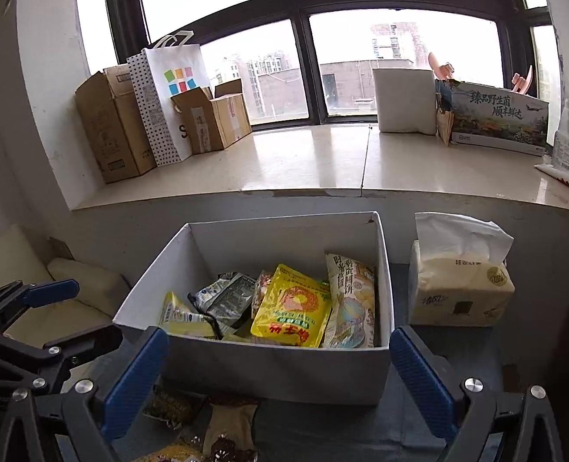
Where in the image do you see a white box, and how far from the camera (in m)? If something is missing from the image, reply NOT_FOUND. (281, 369), 0.208m
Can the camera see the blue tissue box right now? No
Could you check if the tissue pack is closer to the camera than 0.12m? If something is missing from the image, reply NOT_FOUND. No
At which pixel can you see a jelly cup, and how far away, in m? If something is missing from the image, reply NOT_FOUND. NOT_FOUND
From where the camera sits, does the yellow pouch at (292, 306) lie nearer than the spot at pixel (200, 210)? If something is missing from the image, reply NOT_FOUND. Yes
